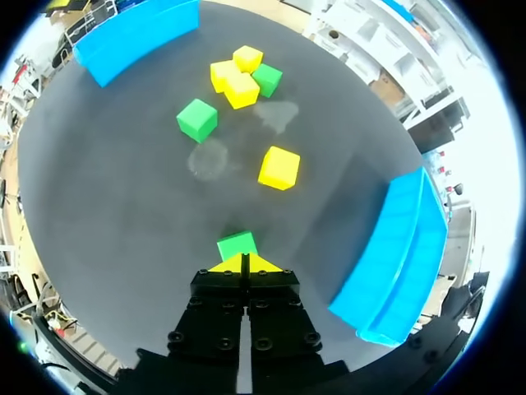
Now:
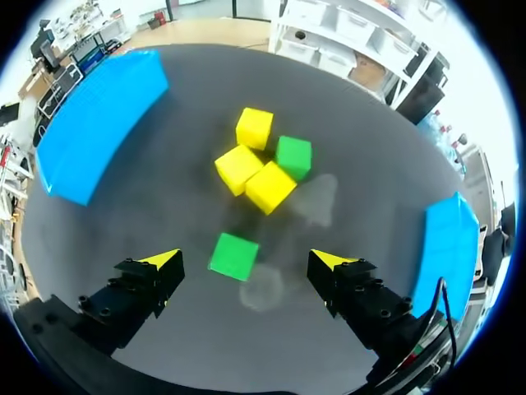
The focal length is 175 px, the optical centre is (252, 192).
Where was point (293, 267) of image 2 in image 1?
[240, 150]
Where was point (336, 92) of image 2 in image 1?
[328, 65]
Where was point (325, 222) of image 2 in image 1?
[279, 130]
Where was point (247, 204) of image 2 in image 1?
[223, 100]
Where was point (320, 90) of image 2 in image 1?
[314, 59]
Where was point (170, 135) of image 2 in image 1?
[187, 54]
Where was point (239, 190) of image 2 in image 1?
[220, 88]
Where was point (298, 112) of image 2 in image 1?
[287, 64]
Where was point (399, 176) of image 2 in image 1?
[365, 138]
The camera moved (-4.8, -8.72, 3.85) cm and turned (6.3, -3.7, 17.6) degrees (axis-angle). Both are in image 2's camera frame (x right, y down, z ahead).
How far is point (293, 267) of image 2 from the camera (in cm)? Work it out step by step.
In image 1: (240, 150)
Lens distortion: too large to triangulate
Depth by eye ≈ 14.3 cm
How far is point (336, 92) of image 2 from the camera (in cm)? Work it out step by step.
In image 1: (328, 65)
Lens distortion: too large to triangulate
Depth by eye ≈ 21.8 cm
